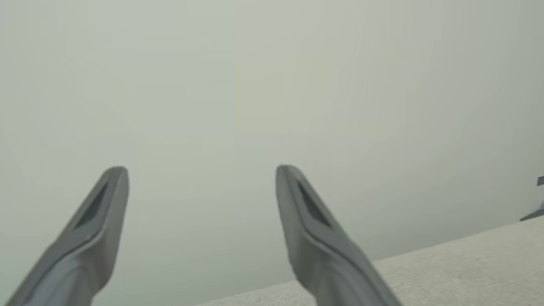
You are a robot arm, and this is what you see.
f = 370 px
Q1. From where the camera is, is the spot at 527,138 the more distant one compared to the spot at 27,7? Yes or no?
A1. yes

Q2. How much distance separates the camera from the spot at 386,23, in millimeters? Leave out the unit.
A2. 644

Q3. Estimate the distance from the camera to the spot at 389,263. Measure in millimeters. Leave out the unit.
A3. 500

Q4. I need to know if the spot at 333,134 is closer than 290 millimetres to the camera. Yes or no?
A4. no

